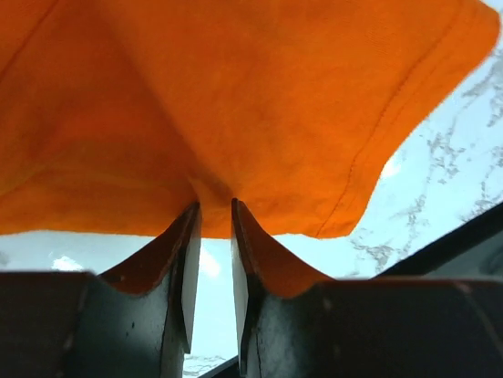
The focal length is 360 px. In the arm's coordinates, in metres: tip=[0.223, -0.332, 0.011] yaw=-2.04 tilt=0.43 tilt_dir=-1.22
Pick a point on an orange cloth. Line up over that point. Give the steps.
Orange cloth: pixel (107, 86)
Going straight down, the gripper lands at: (211, 207)
Gap right in the image ≈ -0.033 m
Gap up in the image ≈ 0.057 m
Image right, in the arm's axes = (cos(yaw), sin(yaw)) = (cos(-2.04), sin(-2.04)) = (-0.452, -0.892)
Image up, in the arm's axes = (-sin(yaw), cos(yaw)) = (0.892, -0.452)
Move = gap right × image right + gap up × image up = -0.033 × (-0.452, -0.892) + 0.057 × (0.892, -0.452) = (0.066, 0.004) m
Goal = tip + move = (0.223, -0.332) + (0.066, 0.004) = (0.289, -0.328) m
Distance to move = √(0.066² + 0.004²) = 0.066 m
Lined up already (within 0.02 m)? 0.066 ≥ 0.02, so no
